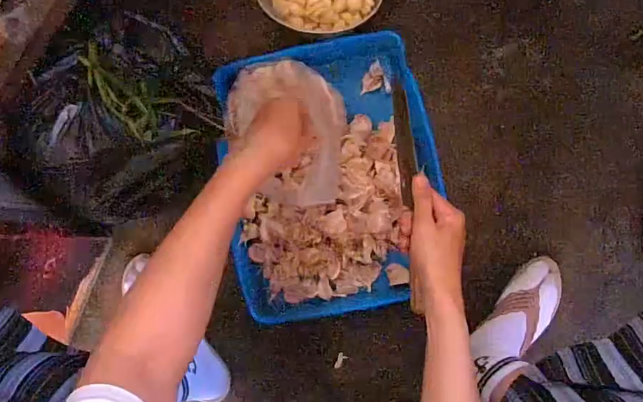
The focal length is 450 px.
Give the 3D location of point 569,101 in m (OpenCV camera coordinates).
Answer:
(0.406, -0.158, 0.632)

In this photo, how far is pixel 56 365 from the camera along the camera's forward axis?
0.29 meters

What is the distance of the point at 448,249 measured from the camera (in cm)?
42.4

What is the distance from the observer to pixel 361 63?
2.020 ft

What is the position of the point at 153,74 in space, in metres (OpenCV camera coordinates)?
(-0.216, -0.161, 0.525)

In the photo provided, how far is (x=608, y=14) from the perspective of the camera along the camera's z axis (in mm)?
620

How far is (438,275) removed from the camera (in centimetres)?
41.2

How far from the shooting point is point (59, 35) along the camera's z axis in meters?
0.45

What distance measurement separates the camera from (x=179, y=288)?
0.33 m

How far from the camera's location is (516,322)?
0.55m

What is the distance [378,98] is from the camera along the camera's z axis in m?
0.62

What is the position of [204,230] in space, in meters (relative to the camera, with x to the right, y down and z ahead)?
(-0.094, 0.025, 0.349)
